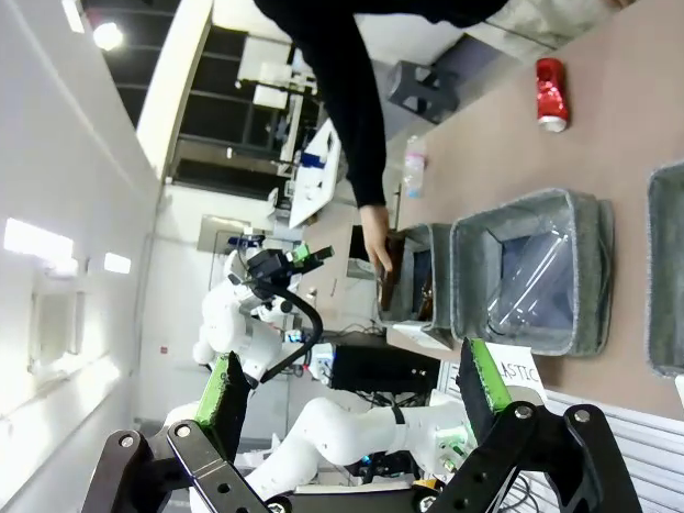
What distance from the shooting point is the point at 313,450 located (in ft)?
2.690

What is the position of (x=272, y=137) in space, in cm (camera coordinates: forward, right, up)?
(579.1, -103.5, 178.0)

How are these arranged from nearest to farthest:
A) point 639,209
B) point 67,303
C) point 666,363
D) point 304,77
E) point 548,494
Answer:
point 666,363, point 639,209, point 548,494, point 67,303, point 304,77

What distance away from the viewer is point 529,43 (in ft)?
2.187

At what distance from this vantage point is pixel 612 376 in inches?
17.40

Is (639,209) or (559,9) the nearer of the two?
(639,209)

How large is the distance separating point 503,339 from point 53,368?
2.880 meters

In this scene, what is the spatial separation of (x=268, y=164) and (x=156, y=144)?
1.695 metres

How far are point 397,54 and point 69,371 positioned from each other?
3.407 metres

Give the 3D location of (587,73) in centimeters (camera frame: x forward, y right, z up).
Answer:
(52.7, 40.6, 30.4)

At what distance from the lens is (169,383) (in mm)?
5125

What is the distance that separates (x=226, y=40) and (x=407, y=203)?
6.102 m

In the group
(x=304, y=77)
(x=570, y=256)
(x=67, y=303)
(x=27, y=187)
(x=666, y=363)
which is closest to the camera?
(x=666, y=363)

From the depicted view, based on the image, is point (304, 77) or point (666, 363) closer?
point (666, 363)

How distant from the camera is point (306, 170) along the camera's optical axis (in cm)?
248.7

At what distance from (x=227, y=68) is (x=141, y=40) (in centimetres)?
151.3

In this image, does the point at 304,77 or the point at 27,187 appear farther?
the point at 304,77

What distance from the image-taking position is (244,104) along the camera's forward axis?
579.8 centimetres

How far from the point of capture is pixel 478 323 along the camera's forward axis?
2.316ft

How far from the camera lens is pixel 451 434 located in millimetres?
889

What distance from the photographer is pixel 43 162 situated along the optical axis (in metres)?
1.924

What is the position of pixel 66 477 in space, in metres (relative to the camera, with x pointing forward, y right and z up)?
(2.237, -2.133, -1.702)

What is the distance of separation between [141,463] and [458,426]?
37.64 inches
